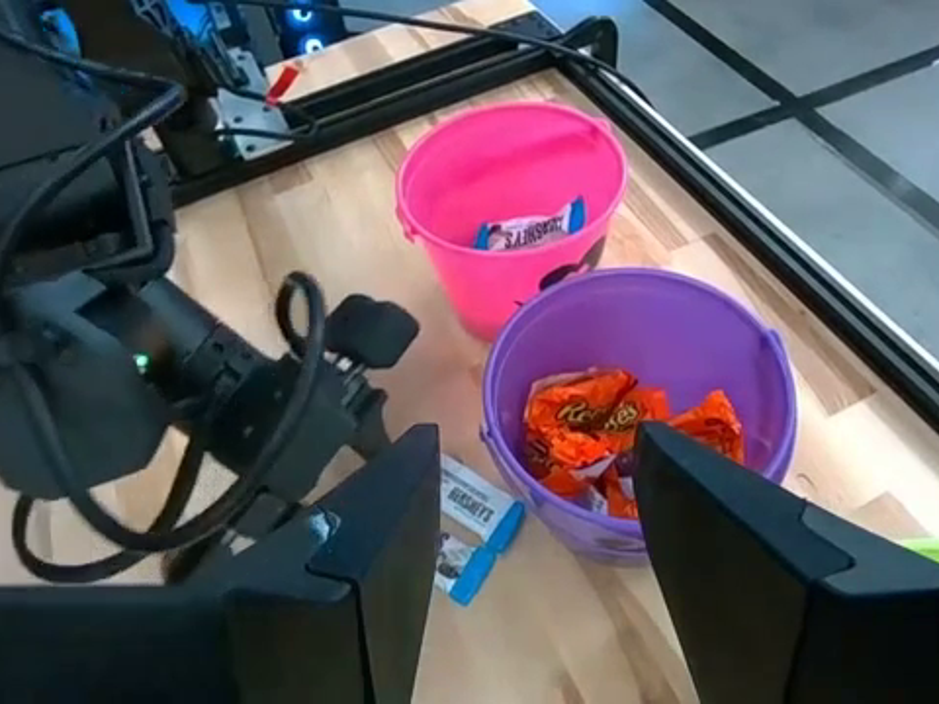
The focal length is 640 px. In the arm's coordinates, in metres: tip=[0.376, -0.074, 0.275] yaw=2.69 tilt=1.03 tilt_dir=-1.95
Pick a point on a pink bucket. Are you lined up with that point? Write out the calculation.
Pink bucket: pixel (507, 186)
Spot straight below the gripper: below the picture
Error right in the picture ≈ -0.025 m
Error up in the picture ≈ 0.346 m
Picture right, in the arm's axes = (cos(yaw), sin(yaw)) = (cos(2.69), sin(2.69)) = (-0.900, 0.436)
Picture up, in the arm's axes = (-sin(yaw), cos(yaw)) = (-0.436, -0.900)
Move = error right · picture right + error up · picture up = -0.025 · (-0.900, 0.436) + 0.346 · (-0.436, -0.900) = (-0.128, -0.322) m
Target = tip + move = (0.376, -0.074) + (-0.128, -0.322) = (0.248, -0.396) m
Distance to move = √((-0.128)² + (-0.322)²) = 0.347 m
Lined up (within 0.02 m)? 0.347 ≥ 0.02, so no
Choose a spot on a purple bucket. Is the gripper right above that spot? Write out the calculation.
Purple bucket: pixel (713, 349)
Spot straight below the gripper: below the picture
Error right in the picture ≈ 0.087 m
Error up in the picture ≈ 0.164 m
Picture right, in the arm's axes = (cos(yaw), sin(yaw)) = (cos(2.69), sin(2.69)) = (-0.900, 0.436)
Picture up, in the arm's axes = (-sin(yaw), cos(yaw)) = (-0.436, -0.900)
Move = error right · picture right + error up · picture up = 0.087 · (-0.900, 0.436) + 0.164 · (-0.436, -0.900) = (-0.150, -0.110) m
Target = tip + move = (0.376, -0.074) + (-0.150, -0.110) = (0.226, -0.184) m
Distance to move = √((-0.150)² + (-0.110)²) = 0.186 m
Lined up (within 0.02 m)? 0.186 ≥ 0.02, so no
